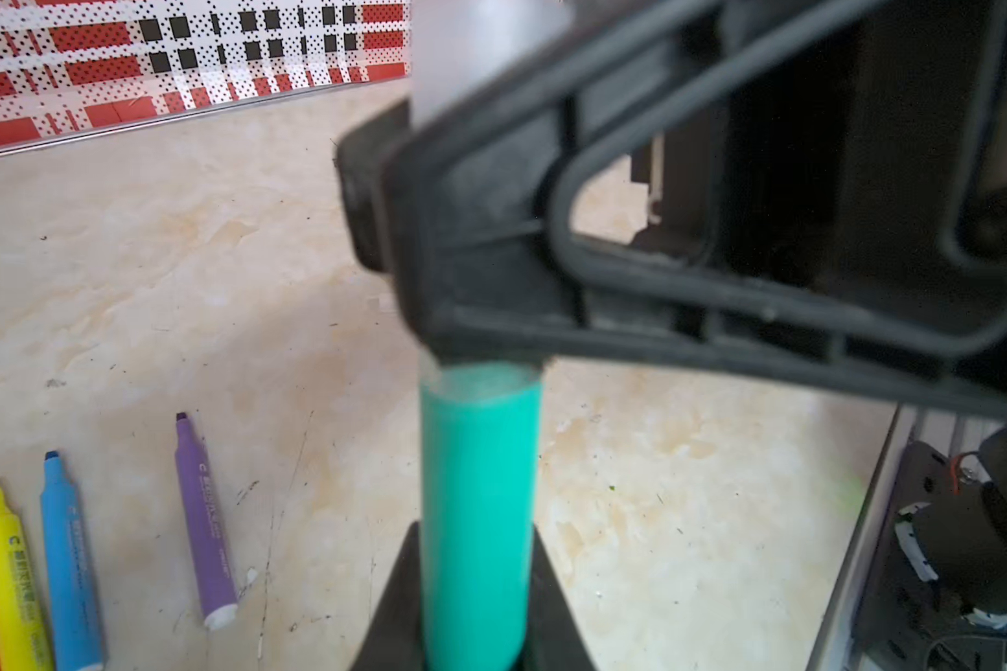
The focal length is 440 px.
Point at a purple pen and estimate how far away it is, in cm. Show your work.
Position in the image: (217, 592)
Endpoints: (185, 413), (223, 626)
Span in pixels = sqrt((223 - 185)^2 + (626 - 413)^2) = 216 px
Actual span: about 11.8 cm
Depth = focal length * actual span / span in pixels = 440 * 11.8 / 216 = 24.0 cm
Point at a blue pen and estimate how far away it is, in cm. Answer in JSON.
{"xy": [74, 603], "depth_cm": 21.2}
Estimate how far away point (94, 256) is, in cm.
36.0
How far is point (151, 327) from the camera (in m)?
0.33
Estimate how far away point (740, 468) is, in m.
0.34
